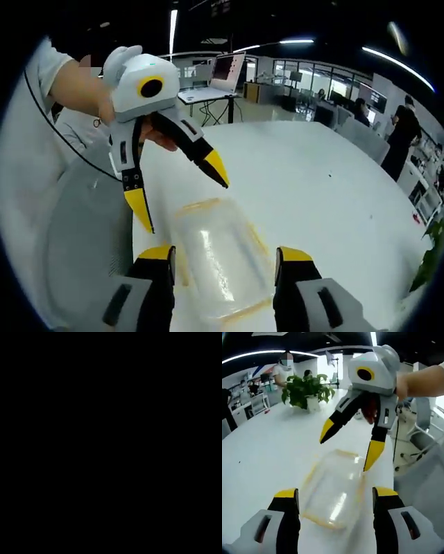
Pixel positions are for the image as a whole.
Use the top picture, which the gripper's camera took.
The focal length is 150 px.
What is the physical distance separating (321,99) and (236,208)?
4.842 metres

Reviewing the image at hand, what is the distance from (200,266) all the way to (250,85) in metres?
5.072

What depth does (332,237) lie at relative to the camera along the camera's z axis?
23.7cm

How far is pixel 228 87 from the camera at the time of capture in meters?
0.662

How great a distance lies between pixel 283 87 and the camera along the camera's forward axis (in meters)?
3.984

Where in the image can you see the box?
[222, 259]

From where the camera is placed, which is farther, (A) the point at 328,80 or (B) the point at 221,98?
(A) the point at 328,80

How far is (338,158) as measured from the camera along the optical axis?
0.501m

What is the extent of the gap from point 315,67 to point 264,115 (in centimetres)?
326.3

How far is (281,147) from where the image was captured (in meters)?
0.529

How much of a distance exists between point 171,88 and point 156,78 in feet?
0.076

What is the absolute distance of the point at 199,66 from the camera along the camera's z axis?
428.0cm

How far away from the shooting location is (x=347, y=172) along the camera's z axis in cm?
42.5

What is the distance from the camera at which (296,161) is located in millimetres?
462

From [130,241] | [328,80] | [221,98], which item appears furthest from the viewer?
[328,80]

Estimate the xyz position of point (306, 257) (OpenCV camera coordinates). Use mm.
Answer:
(59, 57, 79)

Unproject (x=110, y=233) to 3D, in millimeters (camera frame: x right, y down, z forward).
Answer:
(-230, 115, 220)

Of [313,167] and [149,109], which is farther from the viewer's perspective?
[313,167]
